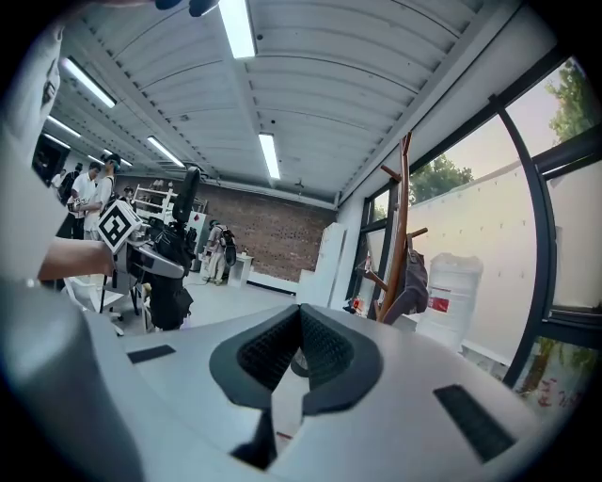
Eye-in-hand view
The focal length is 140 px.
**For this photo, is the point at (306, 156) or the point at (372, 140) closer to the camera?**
point at (372, 140)

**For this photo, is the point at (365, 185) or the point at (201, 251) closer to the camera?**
point at (365, 185)

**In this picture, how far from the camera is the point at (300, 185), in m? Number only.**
2.94

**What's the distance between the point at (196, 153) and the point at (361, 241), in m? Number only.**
4.47

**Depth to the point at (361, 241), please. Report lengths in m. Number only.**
2.77

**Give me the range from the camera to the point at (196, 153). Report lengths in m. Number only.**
2.80

